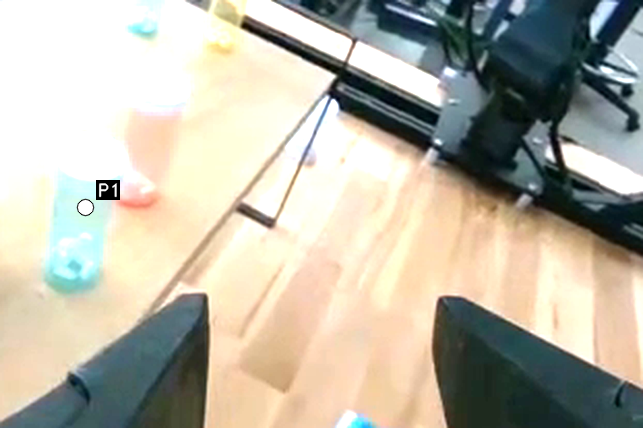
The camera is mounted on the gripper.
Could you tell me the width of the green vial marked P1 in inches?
0.8

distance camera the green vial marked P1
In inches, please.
9.4

